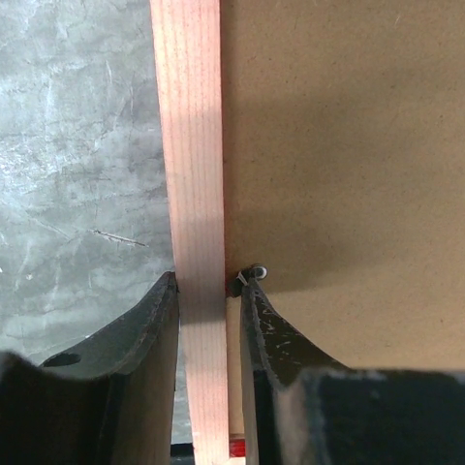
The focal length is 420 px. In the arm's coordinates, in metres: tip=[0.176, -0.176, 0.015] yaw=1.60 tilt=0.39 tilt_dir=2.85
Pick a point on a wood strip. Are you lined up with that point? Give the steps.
Wood strip: at (185, 18)
Where the gripper would land: (214, 284)
Error right in the picture ≈ -0.007 m
Error up in the picture ≈ 0.085 m
Picture right, in the arm's axes = (cos(yaw), sin(yaw)) = (cos(1.60), sin(1.60)) = (-0.029, 1.000)
Picture up, in the arm's axes = (-sin(yaw), cos(yaw)) = (-1.000, -0.029)
Move = error right × picture right + error up × picture up = -0.007 × (-0.029, 1.000) + 0.085 × (-1.000, -0.029) = (-0.085, -0.009) m
Goal = tip + move = (0.176, -0.176) + (-0.085, -0.009) = (0.091, -0.185) m
Length of the move = √((-0.085)² + (-0.009)²) = 0.085 m
Lined up (within 0.02 m)? 0.085 ≥ 0.02, so no
